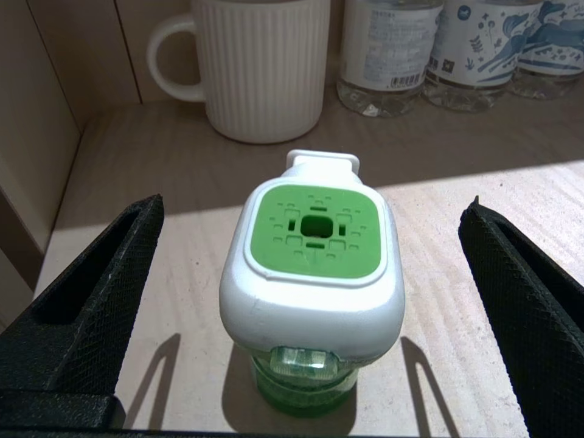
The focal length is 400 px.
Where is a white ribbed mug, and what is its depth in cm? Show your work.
Location: (261, 67)
Edge pixels: (149, 72), (325, 72)
Apparent size = 325 − 149 = 176 px
True size ≈ 12.0 cm
Depth = focal length × true size / apparent size = 400 × 12.0 / 176 = 27.3 cm
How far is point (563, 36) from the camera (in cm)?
29.9
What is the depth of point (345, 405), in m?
0.157
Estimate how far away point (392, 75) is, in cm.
28.9
